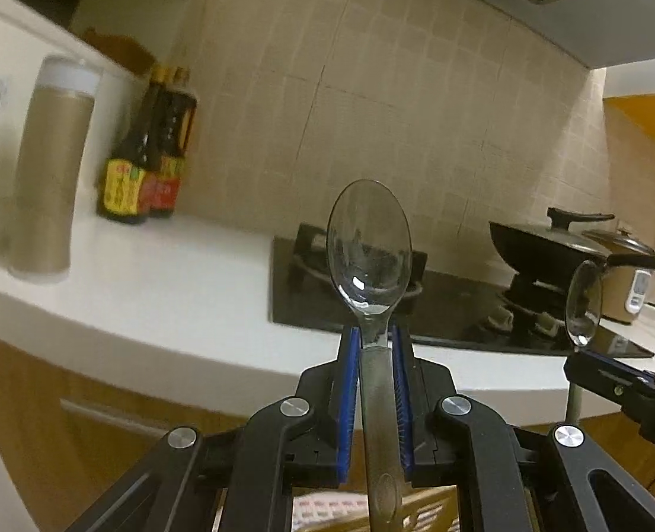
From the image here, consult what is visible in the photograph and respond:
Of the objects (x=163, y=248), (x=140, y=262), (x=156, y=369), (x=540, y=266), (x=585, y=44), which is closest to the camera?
(x=156, y=369)

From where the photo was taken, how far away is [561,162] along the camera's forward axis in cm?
91.0

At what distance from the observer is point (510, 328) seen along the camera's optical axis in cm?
45.6

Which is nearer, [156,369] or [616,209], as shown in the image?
[156,369]

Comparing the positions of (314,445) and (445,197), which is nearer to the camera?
(314,445)

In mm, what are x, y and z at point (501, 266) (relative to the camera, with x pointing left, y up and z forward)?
(-493, -4, 960)

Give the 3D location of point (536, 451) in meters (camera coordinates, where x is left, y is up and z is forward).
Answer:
(-0.044, -0.042, 0.063)

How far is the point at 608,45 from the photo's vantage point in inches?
26.35

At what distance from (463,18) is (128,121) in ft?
2.809

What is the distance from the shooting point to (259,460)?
0.208ft

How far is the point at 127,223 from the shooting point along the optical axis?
55.4cm

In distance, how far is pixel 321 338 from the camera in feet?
1.168

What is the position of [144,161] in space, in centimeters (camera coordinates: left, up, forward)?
(31.0, 16.8, 53.9)

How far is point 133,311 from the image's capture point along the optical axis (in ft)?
0.974

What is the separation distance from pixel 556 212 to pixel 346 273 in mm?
727

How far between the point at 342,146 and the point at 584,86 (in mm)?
841

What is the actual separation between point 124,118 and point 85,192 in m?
0.167

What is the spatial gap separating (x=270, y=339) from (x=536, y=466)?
11.27 inches

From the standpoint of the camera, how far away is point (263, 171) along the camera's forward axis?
2.654 feet

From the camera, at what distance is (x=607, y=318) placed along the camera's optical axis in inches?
31.90

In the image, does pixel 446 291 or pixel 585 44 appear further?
pixel 585 44

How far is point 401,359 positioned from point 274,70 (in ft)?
2.672

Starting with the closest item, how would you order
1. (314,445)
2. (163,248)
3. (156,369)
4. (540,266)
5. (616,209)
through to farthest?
(314,445)
(156,369)
(163,248)
(540,266)
(616,209)
